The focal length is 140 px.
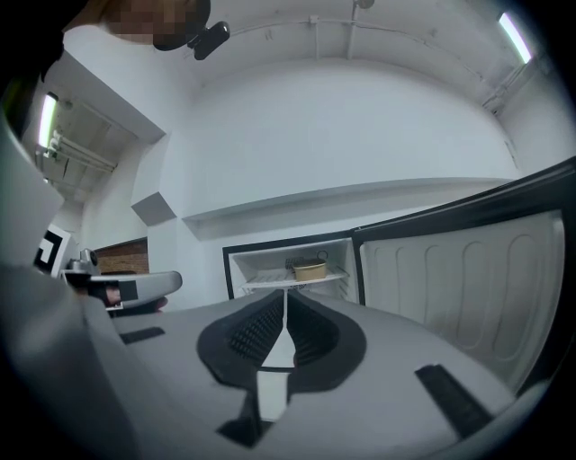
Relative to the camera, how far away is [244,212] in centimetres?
87.4

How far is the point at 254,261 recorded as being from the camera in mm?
571

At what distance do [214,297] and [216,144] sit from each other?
1.09 meters

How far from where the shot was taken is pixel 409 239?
18.7 cm

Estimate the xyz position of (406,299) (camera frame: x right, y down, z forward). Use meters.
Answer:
(0.216, 0.135, 0.186)

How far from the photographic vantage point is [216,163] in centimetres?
78.7

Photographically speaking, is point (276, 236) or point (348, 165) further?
point (276, 236)

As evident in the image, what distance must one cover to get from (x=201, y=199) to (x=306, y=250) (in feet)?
2.35

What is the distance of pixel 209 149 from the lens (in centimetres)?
81.4

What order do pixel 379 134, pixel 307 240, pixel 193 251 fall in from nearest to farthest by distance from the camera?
pixel 307 240 → pixel 379 134 → pixel 193 251

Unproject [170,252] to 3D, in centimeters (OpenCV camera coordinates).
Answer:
(-76.8, 16.4, 70.7)

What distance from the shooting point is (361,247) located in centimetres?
31.1

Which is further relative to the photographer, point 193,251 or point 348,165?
point 193,251

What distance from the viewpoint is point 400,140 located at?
655 mm

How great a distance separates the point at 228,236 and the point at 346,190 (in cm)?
79.8

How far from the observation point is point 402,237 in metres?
0.20

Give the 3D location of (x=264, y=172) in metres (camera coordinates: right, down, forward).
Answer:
(-0.143, -0.312, 0.733)

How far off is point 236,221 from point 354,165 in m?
0.80

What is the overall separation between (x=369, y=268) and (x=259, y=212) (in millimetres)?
716

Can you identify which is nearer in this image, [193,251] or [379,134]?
[379,134]

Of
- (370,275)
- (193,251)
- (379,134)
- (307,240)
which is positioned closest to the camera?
(370,275)

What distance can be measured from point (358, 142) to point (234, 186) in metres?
0.79

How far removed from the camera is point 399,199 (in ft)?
2.49
